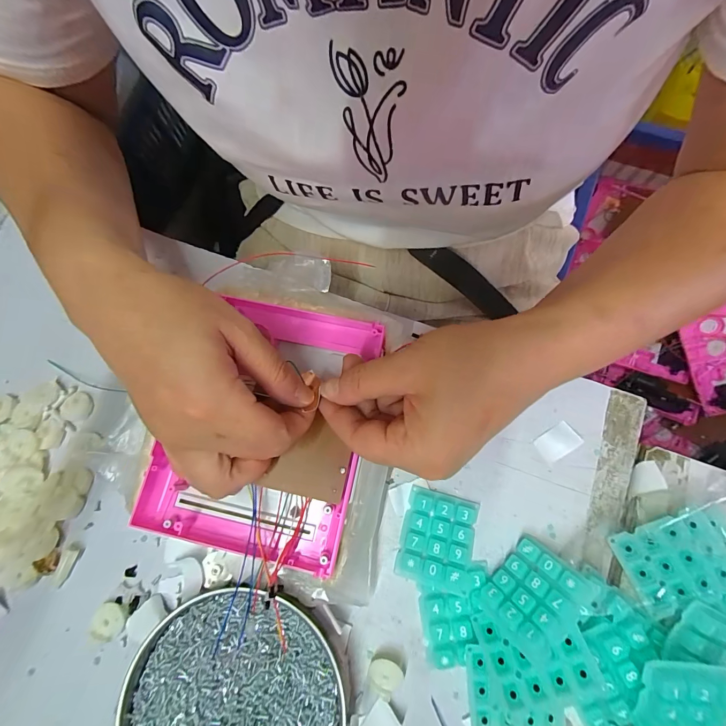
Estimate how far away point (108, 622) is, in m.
0.249
